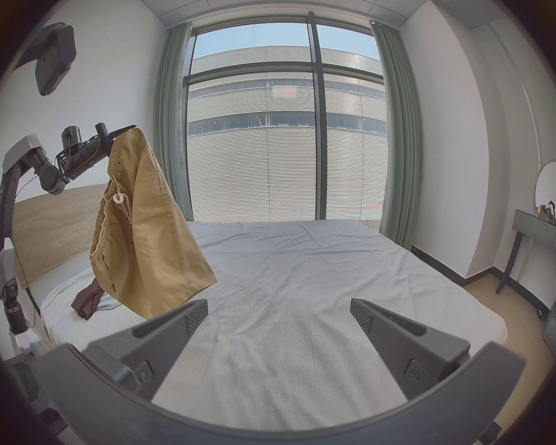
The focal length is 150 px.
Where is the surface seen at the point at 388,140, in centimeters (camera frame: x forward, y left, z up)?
(123.8, -112.1, 83.0)

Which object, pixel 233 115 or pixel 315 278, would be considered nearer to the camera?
pixel 315 278

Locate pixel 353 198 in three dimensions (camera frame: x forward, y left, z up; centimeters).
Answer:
(147.8, -78.1, 25.2)

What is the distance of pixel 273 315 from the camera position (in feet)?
1.358

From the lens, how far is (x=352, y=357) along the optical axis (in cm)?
25.6

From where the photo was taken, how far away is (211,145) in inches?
56.73

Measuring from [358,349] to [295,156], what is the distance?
155.6 centimetres

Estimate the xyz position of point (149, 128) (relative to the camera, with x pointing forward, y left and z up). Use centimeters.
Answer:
(114.9, 133.6, 97.9)

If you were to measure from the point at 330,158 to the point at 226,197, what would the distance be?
1.134 metres

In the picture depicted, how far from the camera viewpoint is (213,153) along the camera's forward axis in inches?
57.51

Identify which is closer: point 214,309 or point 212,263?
point 214,309

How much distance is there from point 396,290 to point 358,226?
2.806 ft

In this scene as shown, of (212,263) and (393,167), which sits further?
(393,167)

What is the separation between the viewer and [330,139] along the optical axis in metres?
1.349

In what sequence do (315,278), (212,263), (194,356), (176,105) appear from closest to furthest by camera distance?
(194,356) → (315,278) → (212,263) → (176,105)

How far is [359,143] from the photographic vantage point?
1351 mm

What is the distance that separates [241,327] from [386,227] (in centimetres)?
160.8

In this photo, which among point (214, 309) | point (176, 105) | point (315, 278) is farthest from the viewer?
point (176, 105)

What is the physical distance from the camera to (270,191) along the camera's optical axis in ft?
5.132

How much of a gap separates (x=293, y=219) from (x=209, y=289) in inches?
48.27

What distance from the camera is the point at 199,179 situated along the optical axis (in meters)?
1.516

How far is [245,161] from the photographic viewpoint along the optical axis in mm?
1489

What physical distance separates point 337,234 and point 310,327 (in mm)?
801
